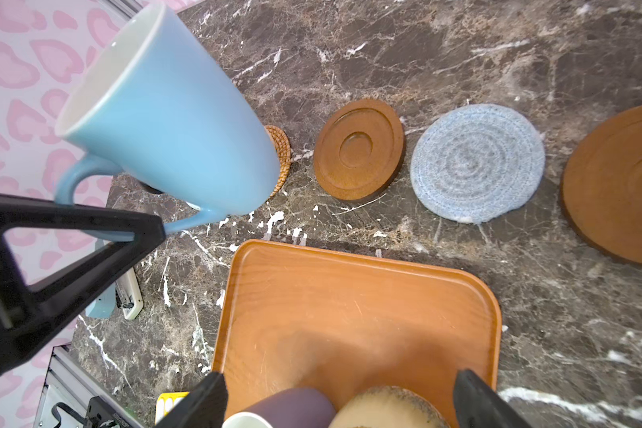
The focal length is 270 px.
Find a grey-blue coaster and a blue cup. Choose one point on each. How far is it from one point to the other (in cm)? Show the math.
Grey-blue coaster: at (477, 163), depth ≈ 24.1 cm
Blue cup: at (165, 118), depth ≈ 12.7 cm
Gap in the image plane ≈ 20.8 cm
Depth gap = 24.1 − 12.7 = 11.4 cm
Straight-line distance = √(gap in the image plane² + depth gap²) = √(20.8² + 11.4²) = 23.7 cm
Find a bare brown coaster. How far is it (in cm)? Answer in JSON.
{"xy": [358, 149], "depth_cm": 30.0}
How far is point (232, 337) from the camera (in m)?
0.347
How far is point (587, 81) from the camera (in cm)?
21.8
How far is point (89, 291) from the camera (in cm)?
12.9
